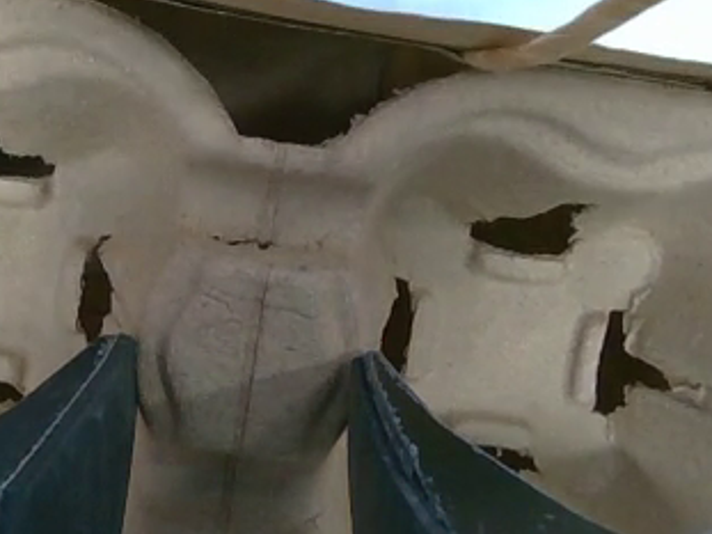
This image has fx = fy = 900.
depth reading for pixel column 442, row 111 (inches) = 5.5
measured depth of pixel column 129, row 248 (inches) = 5.9
depth at pixel column 484, row 106 (inches) = 5.5
pixel column 147, row 315 distance to camera (inches) = 5.5
pixel column 372, row 21 range from camera (inches) = 5.5
